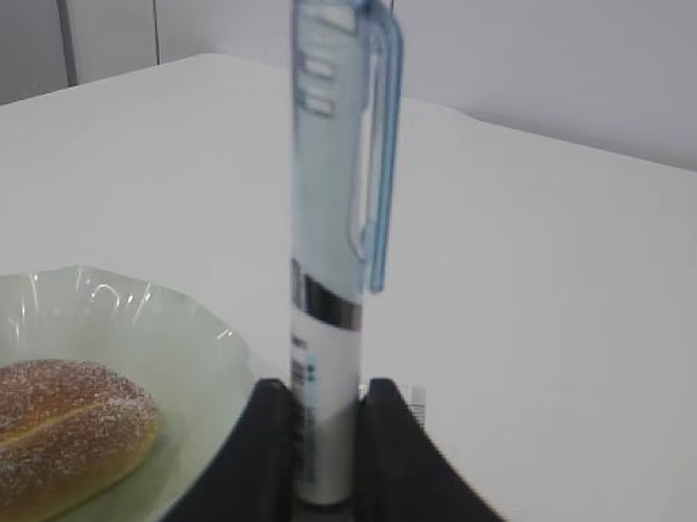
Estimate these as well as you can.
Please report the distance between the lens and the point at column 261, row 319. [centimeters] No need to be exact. About 46 centimeters
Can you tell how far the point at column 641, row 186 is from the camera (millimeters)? About 700 millimeters
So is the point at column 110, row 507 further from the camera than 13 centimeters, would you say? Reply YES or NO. YES
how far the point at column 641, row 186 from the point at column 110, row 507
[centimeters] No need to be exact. About 58 centimeters
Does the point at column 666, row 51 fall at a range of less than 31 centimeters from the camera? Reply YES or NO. NO
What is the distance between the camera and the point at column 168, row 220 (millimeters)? About 571 millimeters
